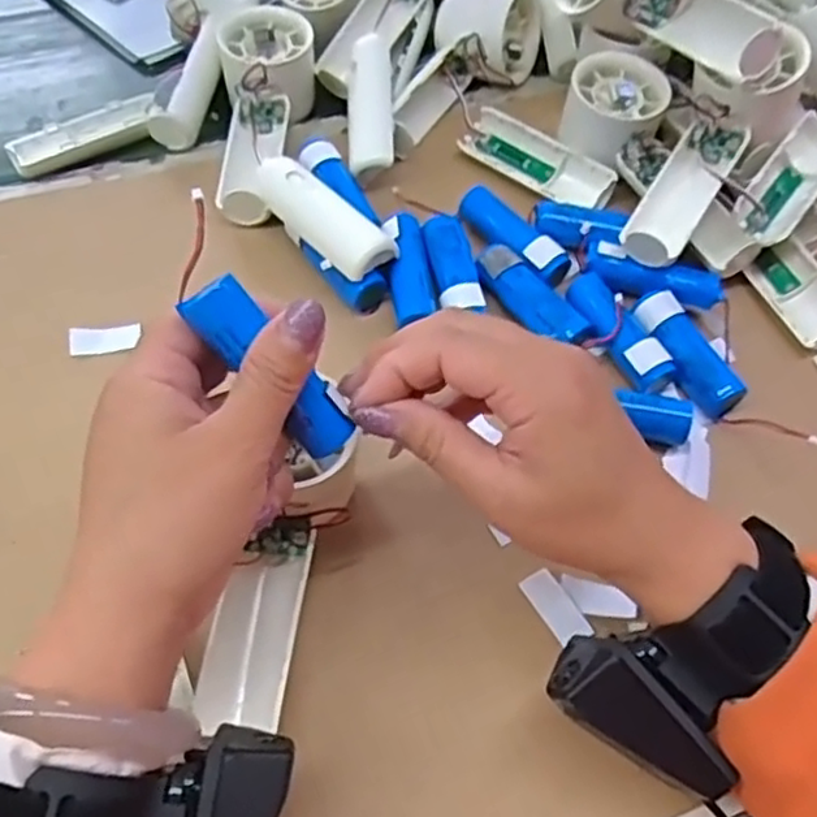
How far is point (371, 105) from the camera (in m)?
0.47
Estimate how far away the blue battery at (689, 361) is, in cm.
42.2
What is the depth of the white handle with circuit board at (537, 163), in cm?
48.9
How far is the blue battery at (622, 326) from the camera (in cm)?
42.7
